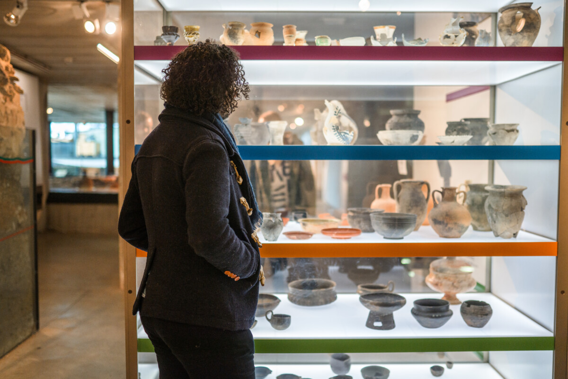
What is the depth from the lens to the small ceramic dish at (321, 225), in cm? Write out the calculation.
Edges: (300, 224), (339, 224)
Real size across the view ≈ 22.2 cm
Apparent size = 339 − 300 = 39 px
Focal length ≈ 410 px
Distance = focal length × real size / apparent size = 410 × 22.2 / 39 = 233.4 cm
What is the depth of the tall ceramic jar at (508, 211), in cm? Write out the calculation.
Edges: (505, 185), (505, 238)
Real size across the view ≈ 26.7 cm
Apparent size = 238 − 185 = 53 px
Distance = focal length × real size / apparent size = 410 × 26.7 / 53 = 206.5 cm
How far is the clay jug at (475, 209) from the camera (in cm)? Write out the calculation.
Edges: (475, 183), (478, 231)
Real size across the view ≈ 26.2 cm
Apparent size = √((478 − 475)² + (231 − 183)²) = 48 px
Distance = focal length × real size / apparent size = 410 × 26.2 / 48 = 223.8 cm
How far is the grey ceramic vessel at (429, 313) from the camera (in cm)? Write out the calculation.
Edges: (411, 313), (452, 313)
Real size across the view ≈ 21.0 cm
Apparent size = 452 − 411 = 41 px
Distance = focal length × real size / apparent size = 410 × 21.0 / 41 = 210.0 cm
